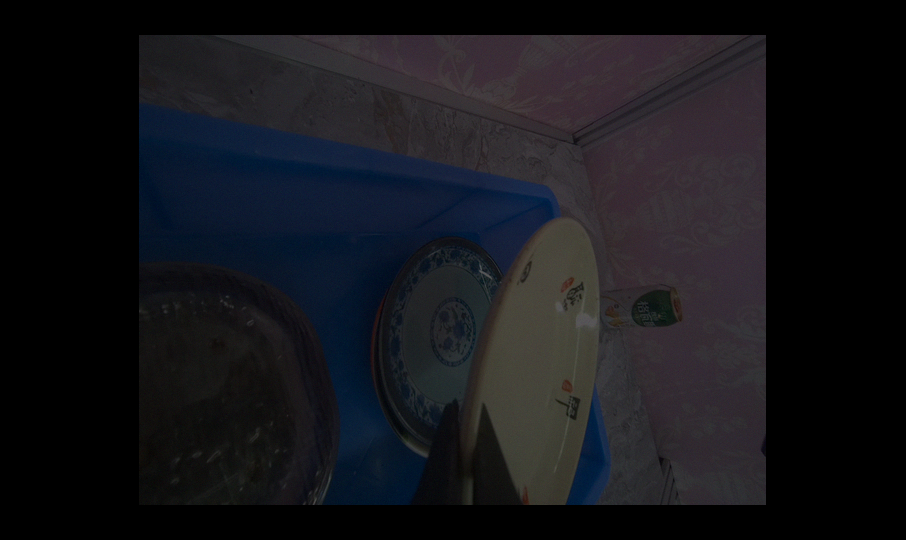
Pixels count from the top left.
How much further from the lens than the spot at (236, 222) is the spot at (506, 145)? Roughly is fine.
Something like 23 centimetres.
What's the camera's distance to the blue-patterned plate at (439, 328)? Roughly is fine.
Estimated at 22 centimetres.
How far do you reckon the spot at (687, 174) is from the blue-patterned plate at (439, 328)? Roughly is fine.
About 58 centimetres, straight-line.
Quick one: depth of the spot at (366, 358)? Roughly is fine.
Close to 21 centimetres.
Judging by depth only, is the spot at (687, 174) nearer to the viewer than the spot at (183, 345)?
nope
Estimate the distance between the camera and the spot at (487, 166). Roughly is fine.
Around 34 centimetres.
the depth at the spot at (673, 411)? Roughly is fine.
Looks like 57 centimetres.
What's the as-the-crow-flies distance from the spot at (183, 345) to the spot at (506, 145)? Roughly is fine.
Close to 38 centimetres.
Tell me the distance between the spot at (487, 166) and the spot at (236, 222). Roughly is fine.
Around 27 centimetres, point to point.
